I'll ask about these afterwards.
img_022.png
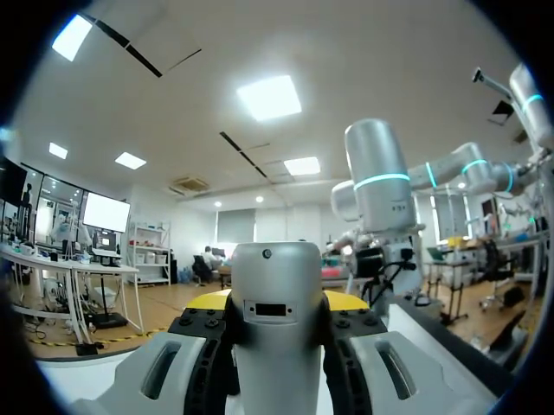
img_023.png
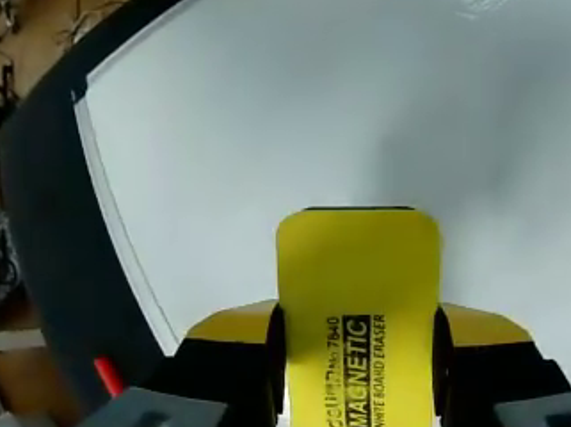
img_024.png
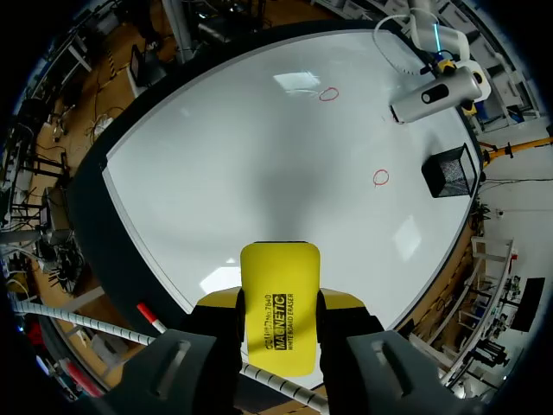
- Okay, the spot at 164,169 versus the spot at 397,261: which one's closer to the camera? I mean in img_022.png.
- the spot at 397,261
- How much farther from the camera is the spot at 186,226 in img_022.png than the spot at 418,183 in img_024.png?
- 4.77 m
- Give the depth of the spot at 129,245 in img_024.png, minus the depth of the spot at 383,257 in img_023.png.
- 0.10 m
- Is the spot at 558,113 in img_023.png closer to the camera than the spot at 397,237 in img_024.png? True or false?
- true
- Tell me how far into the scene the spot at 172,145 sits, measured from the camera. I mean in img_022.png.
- about 2.51 m
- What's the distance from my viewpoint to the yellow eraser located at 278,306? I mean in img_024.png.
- about 0.10 m
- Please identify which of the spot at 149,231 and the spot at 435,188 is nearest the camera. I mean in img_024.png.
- the spot at 149,231
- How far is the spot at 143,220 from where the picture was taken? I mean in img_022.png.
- about 3.81 m
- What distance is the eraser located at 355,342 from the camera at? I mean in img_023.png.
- about 0.10 m
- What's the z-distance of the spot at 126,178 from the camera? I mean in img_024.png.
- about 0.20 m
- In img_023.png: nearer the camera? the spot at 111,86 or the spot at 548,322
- the spot at 548,322
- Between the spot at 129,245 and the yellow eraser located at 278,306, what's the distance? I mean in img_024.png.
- about 0.25 m
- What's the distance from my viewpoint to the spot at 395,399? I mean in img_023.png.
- about 0.10 m
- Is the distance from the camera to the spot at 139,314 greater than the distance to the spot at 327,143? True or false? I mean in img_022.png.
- false
